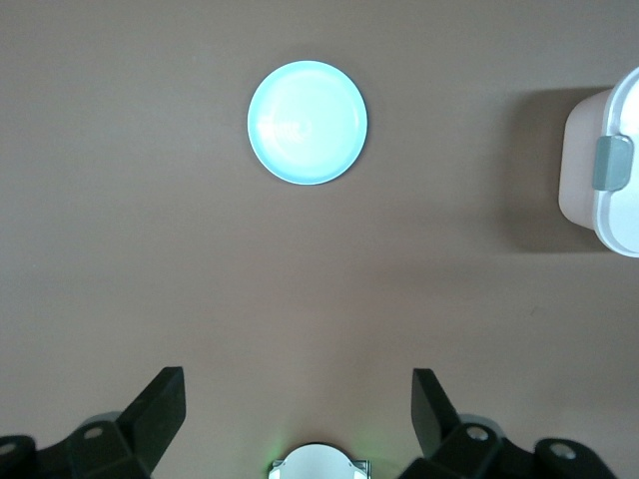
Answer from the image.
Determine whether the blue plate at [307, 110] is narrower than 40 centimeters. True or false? true
